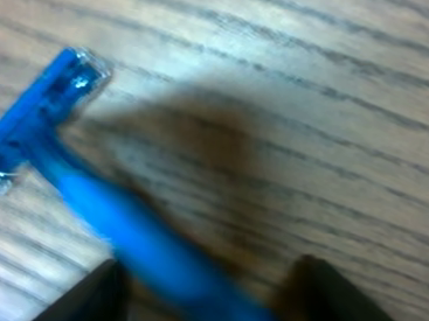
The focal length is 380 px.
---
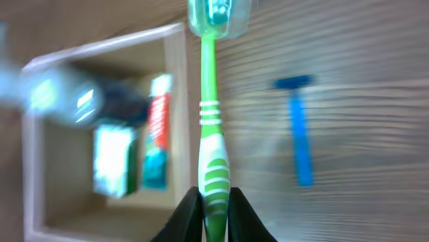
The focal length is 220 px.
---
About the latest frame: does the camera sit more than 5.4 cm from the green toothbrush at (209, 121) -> yes
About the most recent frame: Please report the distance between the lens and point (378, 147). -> 21.0 cm
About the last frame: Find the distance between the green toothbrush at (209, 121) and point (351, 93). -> 19.4 cm
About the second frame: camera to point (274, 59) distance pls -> 24.8 cm
